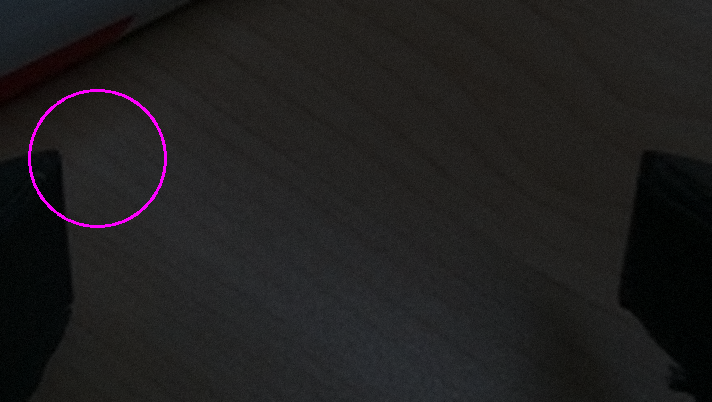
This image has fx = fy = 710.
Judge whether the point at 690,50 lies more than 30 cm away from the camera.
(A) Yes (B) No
B
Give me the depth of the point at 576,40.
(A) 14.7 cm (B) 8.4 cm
A
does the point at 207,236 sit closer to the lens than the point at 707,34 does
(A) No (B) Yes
B
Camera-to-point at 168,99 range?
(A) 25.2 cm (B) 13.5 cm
B
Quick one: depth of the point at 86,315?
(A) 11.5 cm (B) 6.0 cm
A
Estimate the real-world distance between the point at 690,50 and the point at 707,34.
0.6 cm.
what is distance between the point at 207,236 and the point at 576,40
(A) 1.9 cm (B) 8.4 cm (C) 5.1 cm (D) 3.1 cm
B
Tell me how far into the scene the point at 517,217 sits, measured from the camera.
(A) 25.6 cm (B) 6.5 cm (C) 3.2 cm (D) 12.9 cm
D
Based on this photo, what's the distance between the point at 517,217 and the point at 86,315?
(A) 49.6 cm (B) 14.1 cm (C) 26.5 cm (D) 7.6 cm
D
